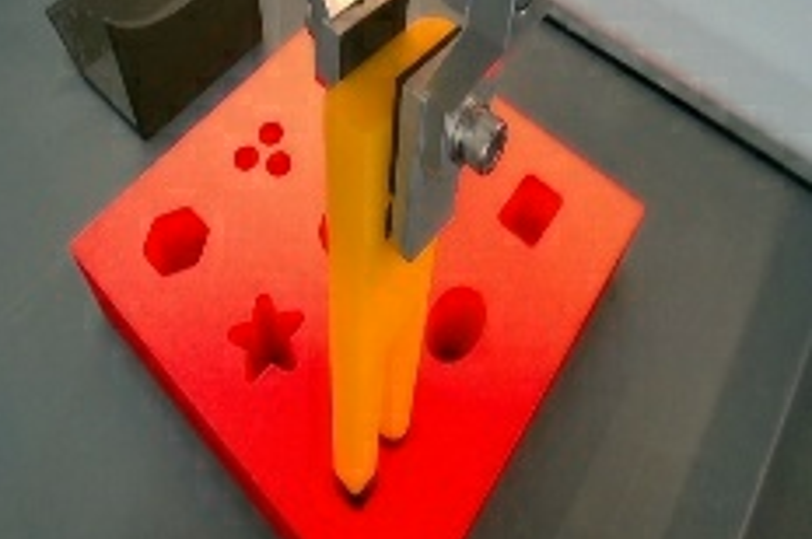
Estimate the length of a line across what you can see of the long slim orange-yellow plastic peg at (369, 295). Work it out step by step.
Real size ~ 14.2 cm
Edges: (352, 491), (392, 38)
Size in pixels = sqrt((392 - 352)**2 + (491 - 38)**2) = 455 px
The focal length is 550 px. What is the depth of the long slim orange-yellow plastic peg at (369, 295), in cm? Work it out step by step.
Depth = focal length * real size / size in pixels = 550 * 14.2 / 455 = 17.2 cm
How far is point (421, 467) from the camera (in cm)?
24.5
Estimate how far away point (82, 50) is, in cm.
41.6
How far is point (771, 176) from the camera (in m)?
0.38
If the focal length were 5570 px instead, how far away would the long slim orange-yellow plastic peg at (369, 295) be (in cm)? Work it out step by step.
Depth = focal length * real size / size in pixels = 5570 * 14.2 / 455 = 173.8 cm
